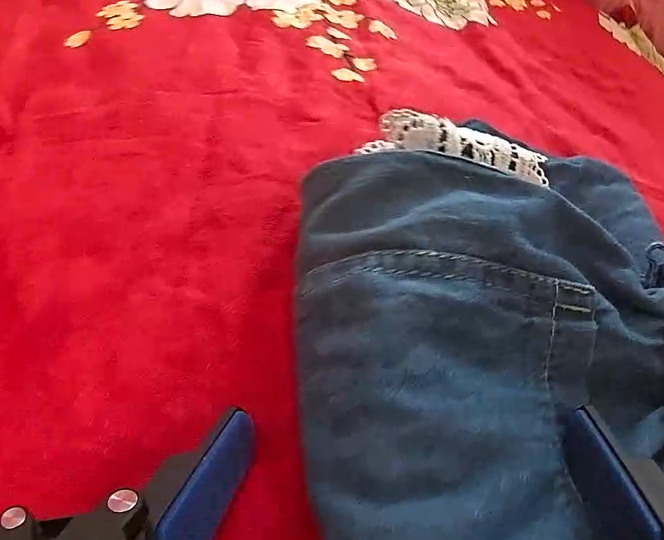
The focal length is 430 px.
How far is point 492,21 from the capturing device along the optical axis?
31.5 centimetres

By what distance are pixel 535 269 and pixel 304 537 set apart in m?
0.095

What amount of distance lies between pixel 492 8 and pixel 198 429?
1.358 feet

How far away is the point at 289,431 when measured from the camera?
11.4cm

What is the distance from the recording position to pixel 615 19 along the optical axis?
1.462ft

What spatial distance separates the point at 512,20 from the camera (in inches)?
13.19

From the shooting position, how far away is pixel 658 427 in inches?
3.55

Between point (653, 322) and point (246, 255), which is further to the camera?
point (246, 255)

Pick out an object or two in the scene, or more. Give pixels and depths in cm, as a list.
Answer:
- red plush floral bedspread (56,218): 14.5 cm
- folded denim pants (450,401): 9.0 cm

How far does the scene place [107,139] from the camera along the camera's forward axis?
0.559ft

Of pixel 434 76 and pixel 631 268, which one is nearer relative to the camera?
pixel 631 268

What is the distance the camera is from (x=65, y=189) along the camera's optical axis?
0.504ft

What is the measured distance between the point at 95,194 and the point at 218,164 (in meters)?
0.052

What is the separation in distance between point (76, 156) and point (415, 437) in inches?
6.94

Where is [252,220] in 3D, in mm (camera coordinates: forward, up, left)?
(154, 18, 29)

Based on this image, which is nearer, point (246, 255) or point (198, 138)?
point (246, 255)

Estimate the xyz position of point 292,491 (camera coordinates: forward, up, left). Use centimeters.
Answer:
(10.4, -5.8, 1.2)

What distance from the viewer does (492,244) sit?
109mm
